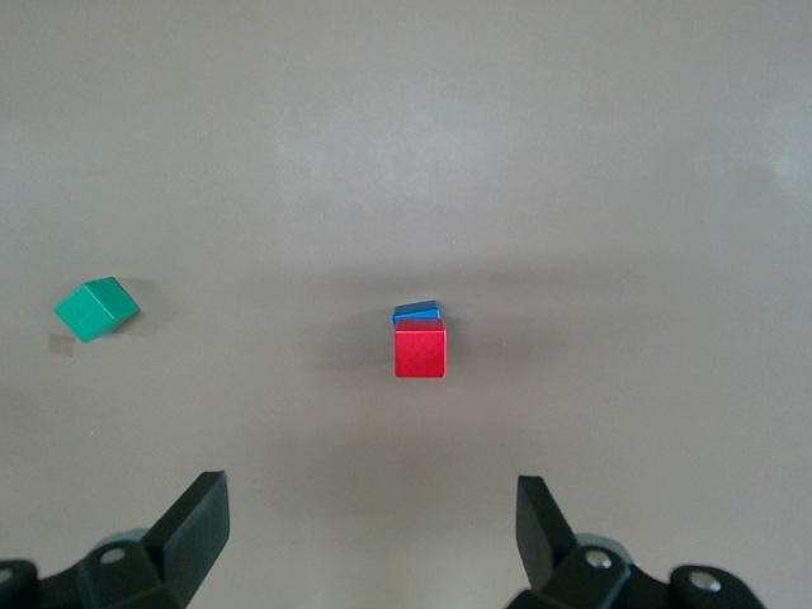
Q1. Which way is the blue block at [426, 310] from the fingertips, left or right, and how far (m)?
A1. right: 0.03 meters

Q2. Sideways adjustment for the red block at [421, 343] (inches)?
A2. right: 1 inch

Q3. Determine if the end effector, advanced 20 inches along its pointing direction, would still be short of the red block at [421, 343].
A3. no

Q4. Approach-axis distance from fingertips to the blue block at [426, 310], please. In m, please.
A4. approximately 0.37 meters

